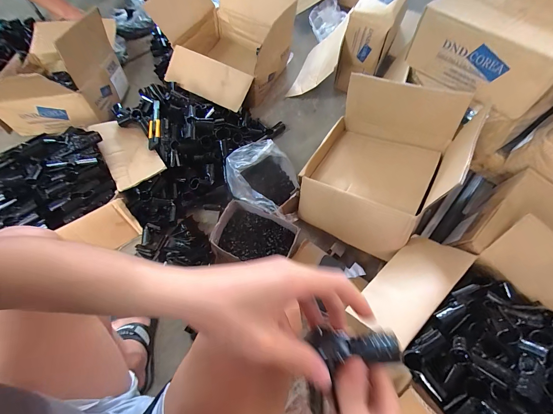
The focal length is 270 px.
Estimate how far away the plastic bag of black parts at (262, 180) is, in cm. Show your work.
Opposite edges: (268, 139), (268, 214)
True size ≈ 22.3 cm
Apparent size = 214 − 139 = 75 px
Distance = focal length × true size / apparent size = 270 × 22.3 / 75 = 80.3 cm
